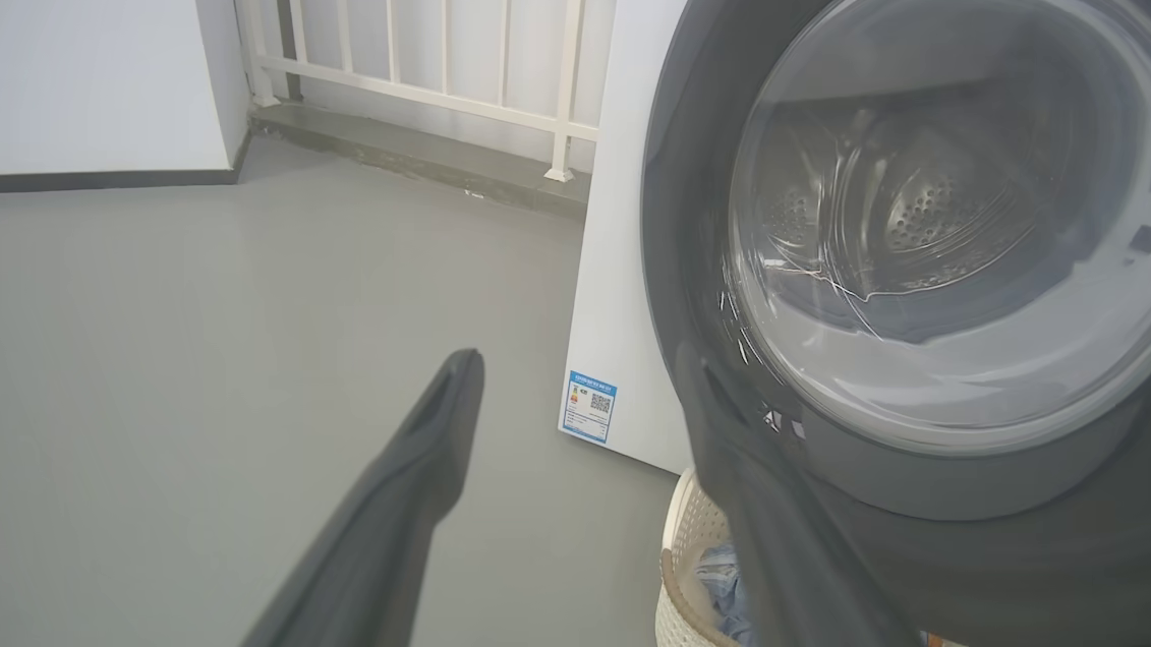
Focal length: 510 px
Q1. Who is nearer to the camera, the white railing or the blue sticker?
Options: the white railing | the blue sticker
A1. the blue sticker

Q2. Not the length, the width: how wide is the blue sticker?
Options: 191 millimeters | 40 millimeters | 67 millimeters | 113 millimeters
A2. 67 millimeters

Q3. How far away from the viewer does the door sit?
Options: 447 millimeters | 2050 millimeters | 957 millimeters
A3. 447 millimeters

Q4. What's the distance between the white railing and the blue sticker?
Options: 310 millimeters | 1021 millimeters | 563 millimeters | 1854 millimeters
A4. 1021 millimeters

